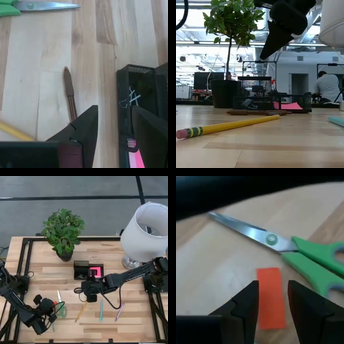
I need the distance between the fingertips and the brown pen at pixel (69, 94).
Approximately 5.0 inches.
